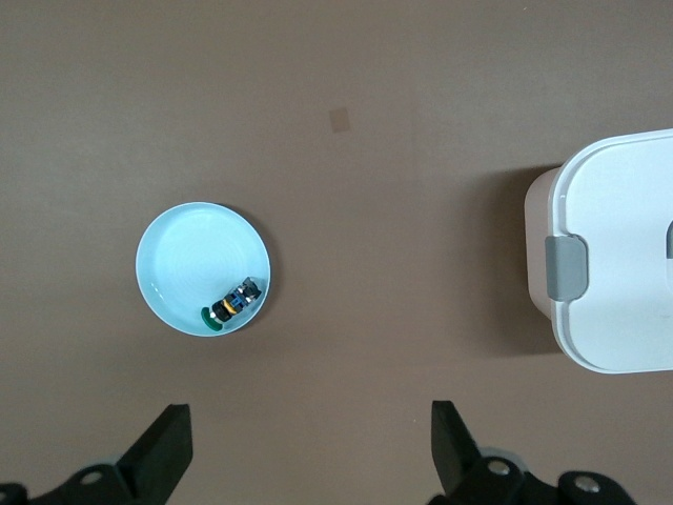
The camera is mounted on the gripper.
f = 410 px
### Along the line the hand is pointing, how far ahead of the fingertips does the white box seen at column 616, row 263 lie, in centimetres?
22.8

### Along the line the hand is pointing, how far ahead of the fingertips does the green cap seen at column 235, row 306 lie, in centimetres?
36.6

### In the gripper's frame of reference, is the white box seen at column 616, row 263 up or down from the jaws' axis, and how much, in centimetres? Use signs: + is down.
-3.6

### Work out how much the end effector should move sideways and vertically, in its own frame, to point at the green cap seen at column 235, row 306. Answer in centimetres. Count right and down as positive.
-12.7, 3.5

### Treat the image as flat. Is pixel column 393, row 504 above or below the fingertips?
below

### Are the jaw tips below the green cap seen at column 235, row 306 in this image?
yes

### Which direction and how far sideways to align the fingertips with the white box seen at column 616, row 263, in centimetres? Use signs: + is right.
27.6

